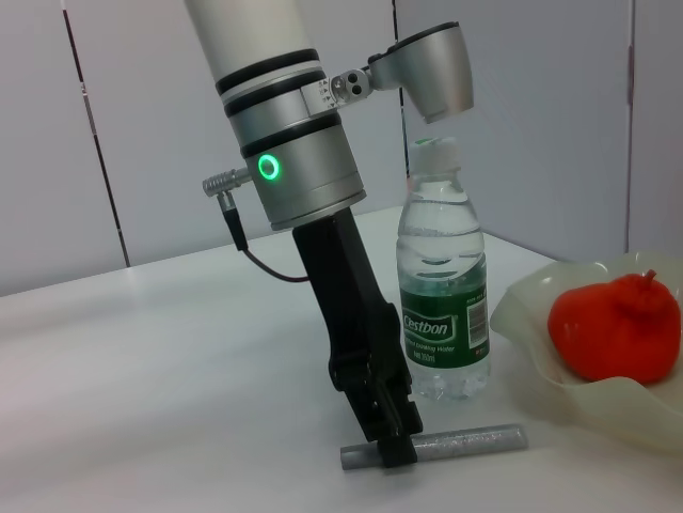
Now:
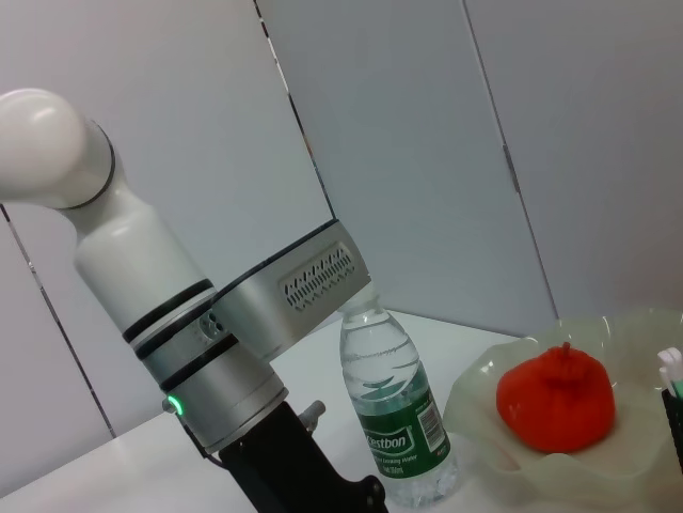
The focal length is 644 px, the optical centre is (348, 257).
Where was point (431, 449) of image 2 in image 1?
[471, 346]
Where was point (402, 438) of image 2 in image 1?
[444, 326]
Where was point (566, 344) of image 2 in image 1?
[650, 273]
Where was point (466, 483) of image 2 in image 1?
[495, 391]
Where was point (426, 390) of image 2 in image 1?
[481, 285]
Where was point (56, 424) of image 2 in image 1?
[72, 239]
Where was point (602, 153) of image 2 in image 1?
out of view
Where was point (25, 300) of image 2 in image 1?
[65, 103]
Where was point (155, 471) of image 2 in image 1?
[165, 307]
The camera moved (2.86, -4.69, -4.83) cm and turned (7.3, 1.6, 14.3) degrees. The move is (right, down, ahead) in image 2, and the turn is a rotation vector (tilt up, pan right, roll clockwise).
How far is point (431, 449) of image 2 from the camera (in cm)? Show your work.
In image 1: (471, 346)
Lens distortion: small
With the camera's turn undone = (471, 346) rotated by (-7.3, -1.6, -14.3) degrees = (484, 398)
Disparity in x = 484 − 431 = 53 px
Pixels from centre = 484 − 348 = 136 px
Depth = (focal length × move right − pixels from centre × move ahead) / disparity = (644 × 2.86 − 136 × (-4.83)) / 53 = (1841.84 − (-656.88)) / 53 = 2498.72 / 53 = 47.1 cm
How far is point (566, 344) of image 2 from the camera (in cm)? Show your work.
In image 1: (650, 273)
Lens distortion: small
With the camera's turn undone = (650, 273) rotated by (-7.3, -1.6, -14.3) degrees = (634, 282)
Disparity in x = 634 − 566 = 68 px
Pixels from centre = 634 − 348 = 286 px
Depth = (focal length × move right − pixels from centre × move ahead) / disparity = (644 × 2.86 − 286 × (-4.83)) / 68 = (1841.84 − (-1381.38)) / 68 = 3223.22 / 68 = 47.4 cm
